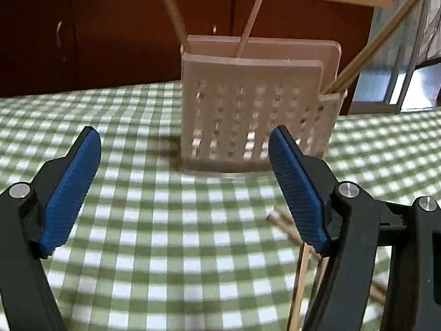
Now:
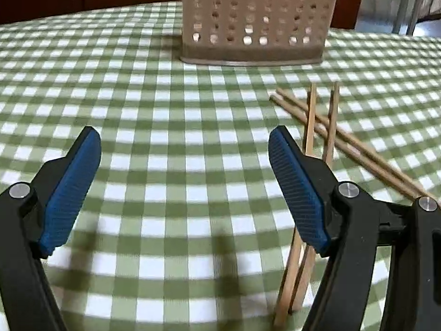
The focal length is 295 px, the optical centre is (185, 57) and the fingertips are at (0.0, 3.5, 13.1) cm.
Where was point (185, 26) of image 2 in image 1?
[184, 135]
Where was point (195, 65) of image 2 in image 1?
[193, 176]
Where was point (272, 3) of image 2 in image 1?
[275, 120]
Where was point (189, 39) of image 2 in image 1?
[188, 152]
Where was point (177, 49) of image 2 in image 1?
[174, 155]
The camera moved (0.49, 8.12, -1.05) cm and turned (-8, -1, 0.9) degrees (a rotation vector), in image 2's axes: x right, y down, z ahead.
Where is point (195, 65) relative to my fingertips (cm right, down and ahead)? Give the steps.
Same point in image 1: (193, 176)
Lens distortion: too large to triangulate
Depth by eye ≈ 34.3 cm
Right of the camera = (x - centre x) * depth / focal length = (195 - 185) * 34.3 / 295 = 1.2 cm
Down from the camera = (y - centre y) * depth / focal length = (65 - 57) * 34.3 / 295 = 0.9 cm
Offset = (right, down, depth) - fingertips = (1.2, 0.9, 34.3) - (0.0, 3.5, 13.1) = (1.2, -2.6, 21.2) cm
If I closed now, would that point be between the fingertips? no
